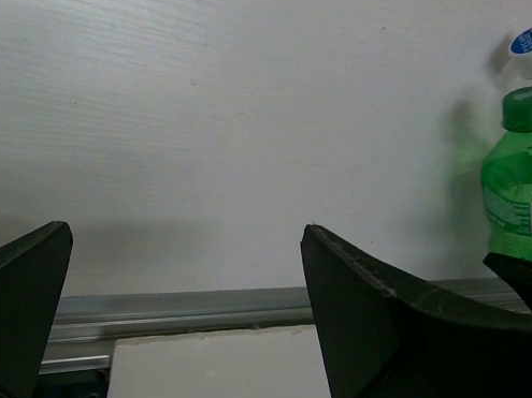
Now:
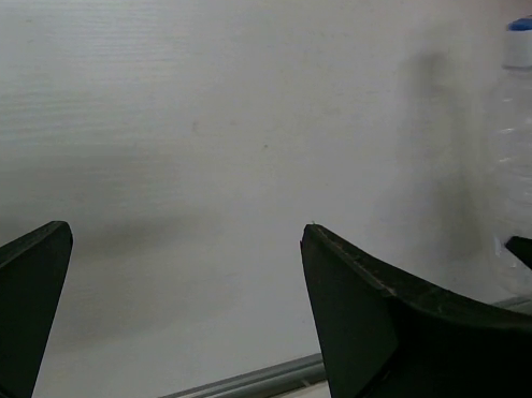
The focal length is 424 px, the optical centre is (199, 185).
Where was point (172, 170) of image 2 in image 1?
[299, 22]
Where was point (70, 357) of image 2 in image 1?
[148, 213]
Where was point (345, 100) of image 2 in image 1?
[466, 3]
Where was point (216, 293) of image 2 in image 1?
[304, 182]
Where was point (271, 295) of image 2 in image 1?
[352, 202]
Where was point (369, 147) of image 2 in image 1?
[474, 64]
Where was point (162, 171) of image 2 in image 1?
[290, 20]
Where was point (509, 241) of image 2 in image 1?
moved
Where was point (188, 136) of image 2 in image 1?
out of view
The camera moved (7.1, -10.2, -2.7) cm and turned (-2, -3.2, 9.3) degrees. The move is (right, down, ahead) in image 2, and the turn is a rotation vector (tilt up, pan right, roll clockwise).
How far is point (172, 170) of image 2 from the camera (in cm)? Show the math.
Match in image 1: (299, 22)
Lens distortion: small
With the camera's turn undone = (299, 22) rotated by (2, 3.2, -9.3) degrees = (296, -14)
Parallax in y = -14 - 170 = -184 px
Pixels from centre = -14 - 185 = -199 px
Depth = (focal length · move down - pixels from centre · move ahead) / parallax = (424 · (-10.2) - (-199) · (-2.7)) / (-184) = (-4324.8 - 537.3) / (-184) = -4862.1 / (-184) = 26.4 cm
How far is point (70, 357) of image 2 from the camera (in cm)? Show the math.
Match in image 1: (148, 213)
Lens distortion: small
With the camera's turn undone = (148, 213) rotated by (2, 3.2, -9.3) degrees = (176, 204)
Parallax in y = 204 - 357 = -153 px
Pixels from centre = 204 - 185 = 19 px
Depth = (focal length · move down - pixels from centre · move ahead) / parallax = (424 · (-10.2) - 19 · (-2.7)) / (-153) = (-4324.8 - (-51.3)) / (-153) = -4273.5 / (-153) = 27.9 cm
